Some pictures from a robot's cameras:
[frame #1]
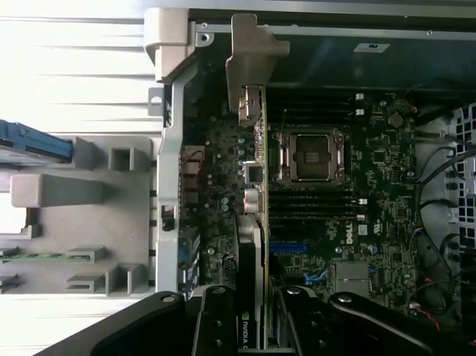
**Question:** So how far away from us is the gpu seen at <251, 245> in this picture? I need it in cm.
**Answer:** 13.4 cm

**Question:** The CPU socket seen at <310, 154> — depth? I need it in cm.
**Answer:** 38.1 cm

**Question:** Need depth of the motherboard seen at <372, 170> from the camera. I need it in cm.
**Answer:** 38.6 cm

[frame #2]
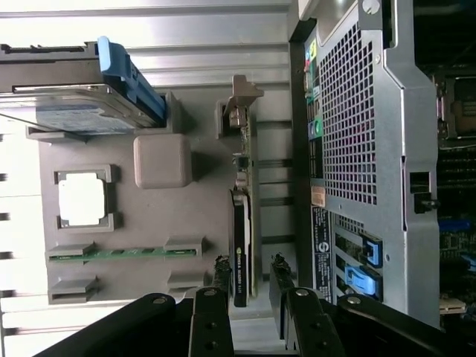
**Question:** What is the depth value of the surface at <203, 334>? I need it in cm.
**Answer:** 7.9 cm

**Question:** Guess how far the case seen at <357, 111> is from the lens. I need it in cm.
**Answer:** 18.4 cm

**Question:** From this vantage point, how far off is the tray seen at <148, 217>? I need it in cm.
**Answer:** 29.5 cm

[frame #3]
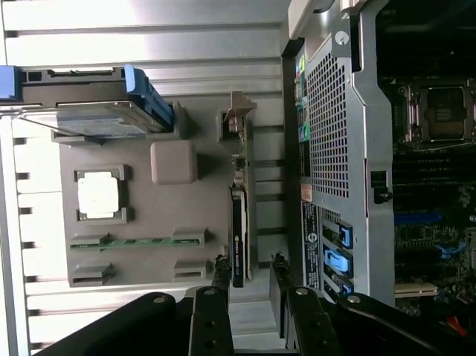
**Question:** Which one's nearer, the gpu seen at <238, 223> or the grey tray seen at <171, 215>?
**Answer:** the gpu

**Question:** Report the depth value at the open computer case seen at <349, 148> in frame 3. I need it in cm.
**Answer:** 19.5 cm

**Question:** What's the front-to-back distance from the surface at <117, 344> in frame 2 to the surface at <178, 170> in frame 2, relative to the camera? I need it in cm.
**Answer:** 7.6 cm

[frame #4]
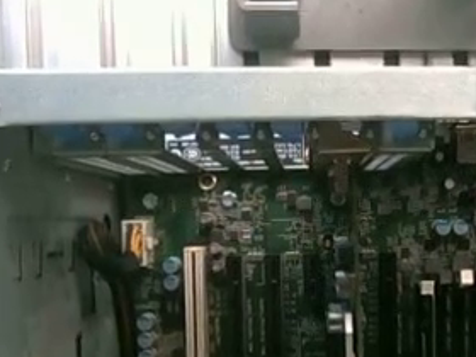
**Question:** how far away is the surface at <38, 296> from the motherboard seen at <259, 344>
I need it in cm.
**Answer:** 13.2 cm

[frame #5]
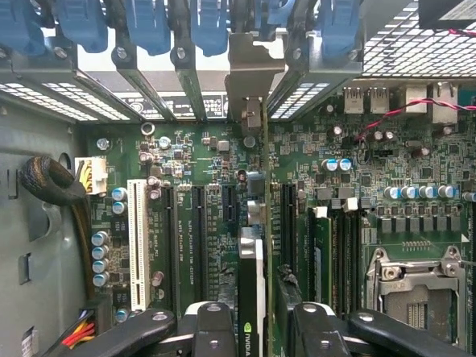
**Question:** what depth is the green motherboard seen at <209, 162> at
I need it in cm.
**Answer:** 22.1 cm

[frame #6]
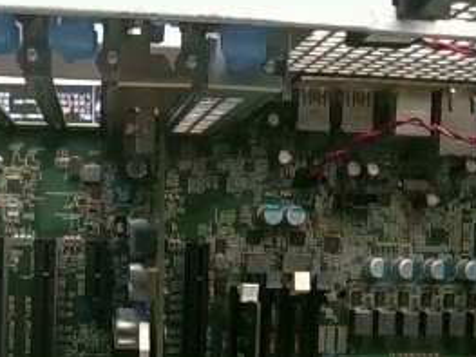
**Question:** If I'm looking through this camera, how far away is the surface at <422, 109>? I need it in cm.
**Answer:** 28.7 cm

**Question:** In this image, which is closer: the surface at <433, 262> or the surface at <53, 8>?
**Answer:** the surface at <53, 8>

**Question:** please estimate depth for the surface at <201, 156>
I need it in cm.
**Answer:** 29.8 cm

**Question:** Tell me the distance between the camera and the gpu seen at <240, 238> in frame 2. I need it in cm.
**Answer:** 22.3 cm

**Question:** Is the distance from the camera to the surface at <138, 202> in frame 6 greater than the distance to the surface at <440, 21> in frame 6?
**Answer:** yes

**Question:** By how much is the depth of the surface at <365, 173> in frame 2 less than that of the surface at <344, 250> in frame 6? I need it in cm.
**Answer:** 13.1 cm

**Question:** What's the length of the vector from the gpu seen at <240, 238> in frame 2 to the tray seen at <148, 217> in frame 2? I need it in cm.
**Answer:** 11.8 cm

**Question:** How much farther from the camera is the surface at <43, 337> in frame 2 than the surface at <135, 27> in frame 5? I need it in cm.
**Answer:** 20.8 cm

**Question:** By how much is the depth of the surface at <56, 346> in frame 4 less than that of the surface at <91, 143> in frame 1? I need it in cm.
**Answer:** 10.4 cm

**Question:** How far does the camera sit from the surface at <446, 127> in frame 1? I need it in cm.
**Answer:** 41.0 cm

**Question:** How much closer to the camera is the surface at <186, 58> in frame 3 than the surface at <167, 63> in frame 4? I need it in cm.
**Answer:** 6.0 cm

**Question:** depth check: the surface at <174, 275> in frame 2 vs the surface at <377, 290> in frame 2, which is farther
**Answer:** the surface at <174, 275> in frame 2

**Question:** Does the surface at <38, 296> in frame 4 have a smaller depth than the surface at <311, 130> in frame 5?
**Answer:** no

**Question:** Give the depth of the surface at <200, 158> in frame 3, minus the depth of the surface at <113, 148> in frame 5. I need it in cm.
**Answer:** 11.6 cm

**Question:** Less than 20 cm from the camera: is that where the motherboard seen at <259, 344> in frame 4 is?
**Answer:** no

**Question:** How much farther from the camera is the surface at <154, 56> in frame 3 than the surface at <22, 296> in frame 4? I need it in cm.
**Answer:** 7.7 cm

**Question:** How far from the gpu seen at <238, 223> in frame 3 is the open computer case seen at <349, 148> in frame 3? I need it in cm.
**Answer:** 11.5 cm

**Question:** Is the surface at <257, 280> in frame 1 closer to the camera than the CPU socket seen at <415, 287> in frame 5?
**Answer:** yes

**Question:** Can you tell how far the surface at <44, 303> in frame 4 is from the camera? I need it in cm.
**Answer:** 27.5 cm

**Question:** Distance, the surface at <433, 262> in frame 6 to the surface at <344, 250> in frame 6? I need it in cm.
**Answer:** 3.7 cm

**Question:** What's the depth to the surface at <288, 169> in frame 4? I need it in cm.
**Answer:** 36.3 cm

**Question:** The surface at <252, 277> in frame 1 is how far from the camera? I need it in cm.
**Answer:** 13.2 cm

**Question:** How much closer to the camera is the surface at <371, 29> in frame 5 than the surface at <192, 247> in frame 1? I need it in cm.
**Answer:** 14.6 cm

